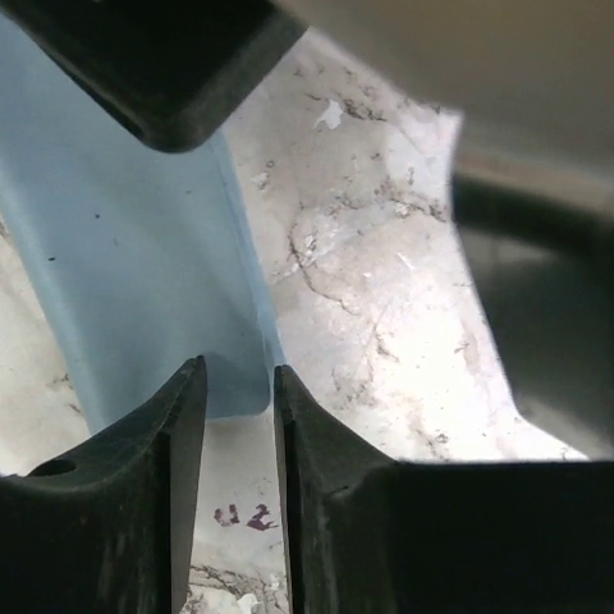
The forward distance from the fingertips along the approach axis to the light-blue cloth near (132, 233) is 3.2 centimetres.
Compared with the jaws, the light-blue cloth is off to the left.
